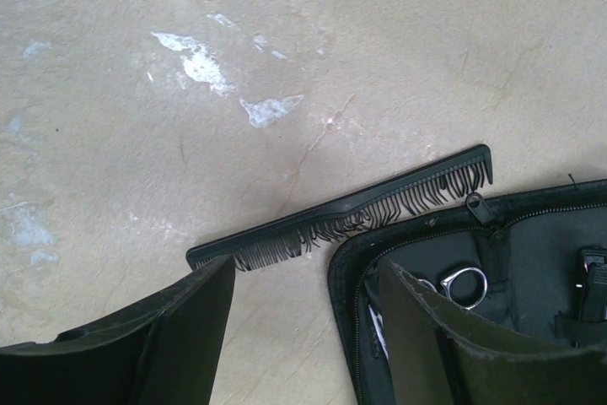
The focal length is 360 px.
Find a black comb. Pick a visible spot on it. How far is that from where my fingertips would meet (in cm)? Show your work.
Where the fingertips would meet: pixel (304, 265), depth ≈ 14.8 cm
Black comb: pixel (441, 181), depth ≈ 20.0 cm
Forward = object depth − fingertip depth = 20.0 − 14.8 = 5.2 cm
Right of the fingertips ≈ 7.3 cm
Down from the fingertips ≈ -3.7 cm
Total distance = √(forward² + right² + down²) = √(5.2² + 7.3² + (-3.7)²) = 9.7 cm
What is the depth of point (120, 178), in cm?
18.1
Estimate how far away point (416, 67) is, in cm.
18.4
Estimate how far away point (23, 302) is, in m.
0.19
